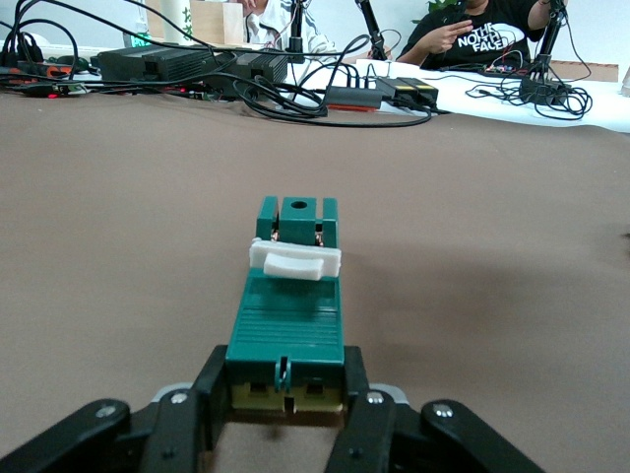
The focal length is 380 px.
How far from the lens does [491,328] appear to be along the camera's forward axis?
0.197 metres

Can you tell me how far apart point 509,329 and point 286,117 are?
41.8 cm

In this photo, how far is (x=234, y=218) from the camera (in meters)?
0.285

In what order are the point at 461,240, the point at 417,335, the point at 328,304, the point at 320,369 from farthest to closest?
the point at 461,240, the point at 417,335, the point at 328,304, the point at 320,369

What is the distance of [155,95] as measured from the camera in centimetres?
63.6

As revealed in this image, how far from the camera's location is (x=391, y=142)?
46.8 centimetres

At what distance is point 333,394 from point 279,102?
1.612 ft

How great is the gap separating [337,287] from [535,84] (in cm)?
82.6

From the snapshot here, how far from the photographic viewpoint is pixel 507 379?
0.555ft

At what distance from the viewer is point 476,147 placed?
0.474 meters

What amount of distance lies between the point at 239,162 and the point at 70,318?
0.233 metres

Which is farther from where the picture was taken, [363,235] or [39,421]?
[363,235]

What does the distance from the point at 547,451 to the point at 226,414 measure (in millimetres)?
122

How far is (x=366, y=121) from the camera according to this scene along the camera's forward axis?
21.71 inches

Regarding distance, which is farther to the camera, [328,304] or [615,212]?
[615,212]

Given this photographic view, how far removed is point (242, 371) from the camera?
13.8cm

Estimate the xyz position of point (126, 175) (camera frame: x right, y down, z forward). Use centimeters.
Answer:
(-17.2, -5.8, 34.1)

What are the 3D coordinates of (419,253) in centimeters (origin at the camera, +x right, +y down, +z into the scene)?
(6.8, 0.9, 25.5)

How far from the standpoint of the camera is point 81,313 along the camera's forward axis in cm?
19.2

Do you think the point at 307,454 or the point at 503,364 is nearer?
the point at 307,454

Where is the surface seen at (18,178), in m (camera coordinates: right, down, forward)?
(-0.258, -0.053, 0.325)

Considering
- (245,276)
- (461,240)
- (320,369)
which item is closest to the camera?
(320,369)

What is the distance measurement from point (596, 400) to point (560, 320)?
5.1cm
